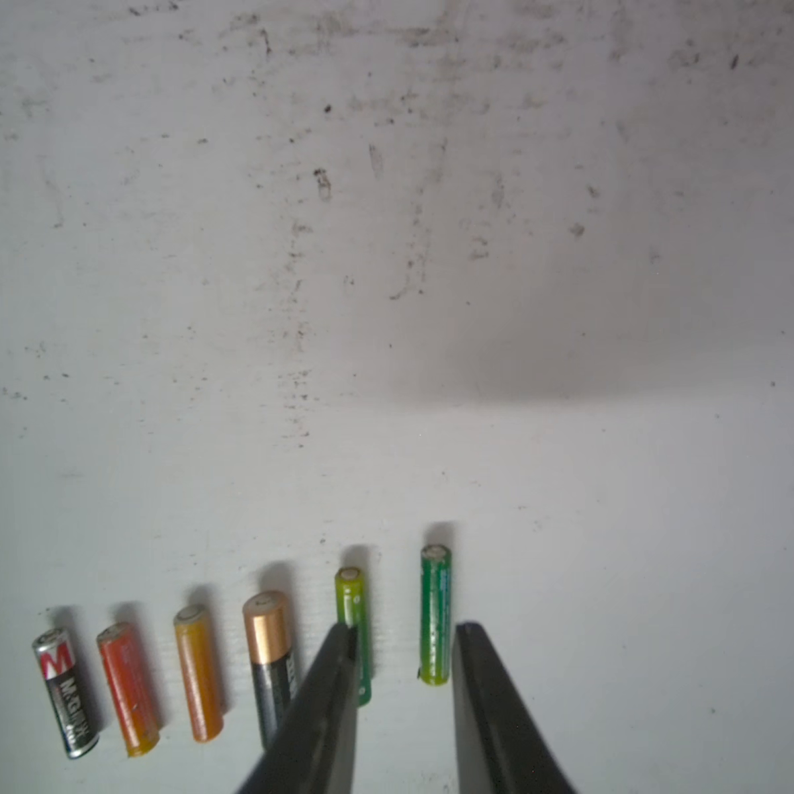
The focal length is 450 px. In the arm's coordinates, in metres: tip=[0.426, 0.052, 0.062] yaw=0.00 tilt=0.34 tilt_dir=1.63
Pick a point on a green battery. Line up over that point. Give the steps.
Green battery: at (436, 555)
Spot straight below the gripper: (399, 533)
Error right in the picture: about 0.013 m
Error up in the picture: about -0.004 m
Picture right, in the arm's axes = (cos(yaw), sin(yaw)) = (cos(0.00), sin(0.00)) = (1.000, 0.000)
Picture up, in the arm's axes = (-sin(yaw), cos(yaw)) = (0.000, 1.000)
Move = error right * picture right + error up * picture up = 0.013 * (1.000, 0.000) + (-0.004) * (0.000, 1.000) = (0.013, -0.004) m
Goal = tip + move = (0.426, 0.052) + (0.013, -0.004) = (0.439, 0.048) m
Length of the move = sqrt(0.013^2 + (-0.004)^2) = 0.014 m
Lined up to begin with (within 0.02 m)? 0.014 < 0.02, so yes
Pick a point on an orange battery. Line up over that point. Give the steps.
Orange battery: at (118, 640)
Spot straight below the gripper: (399, 533)
Error right in the picture: about -0.095 m
Error up in the picture: about -0.035 m
Picture right, in the arm's axes = (cos(yaw), sin(yaw)) = (cos(0.00), sin(0.00)) = (1.000, 0.000)
Picture up, in the arm's axes = (-sin(yaw), cos(yaw)) = (0.000, 1.000)
Move = error right * picture right + error up * picture up = -0.095 * (1.000, 0.000) + (-0.035) * (0.000, 1.000) = (-0.095, -0.035) m
Goal = tip + move = (0.426, 0.052) + (-0.095, -0.035) = (0.331, 0.017) m
Length of the move = sqrt((-0.095)^2 + (-0.035)^2) = 0.101 m
Lined up to begin with (within 0.02 m)? 0.101 >= 0.02, so no
